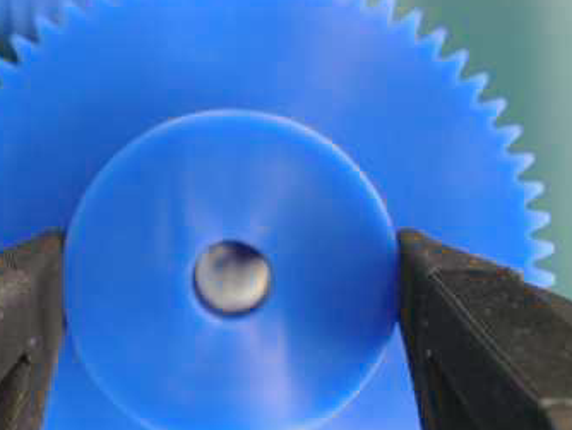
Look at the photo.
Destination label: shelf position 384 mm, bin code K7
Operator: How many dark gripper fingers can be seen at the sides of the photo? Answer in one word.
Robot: Two
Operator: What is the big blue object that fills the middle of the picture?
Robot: It is a gear with teeth around its edge.
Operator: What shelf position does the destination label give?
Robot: The label gives a shelf position of 384 mm.
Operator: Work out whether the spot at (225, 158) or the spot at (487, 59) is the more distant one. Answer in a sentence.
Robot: Depth comparison of the spot at (225, 158) and the spot at (487, 59): the farther is the spot at (487, 59).
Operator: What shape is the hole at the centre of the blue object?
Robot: The hole is round.
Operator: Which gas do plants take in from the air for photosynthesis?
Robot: Plants take in carbon dioxide for photosynthesis.
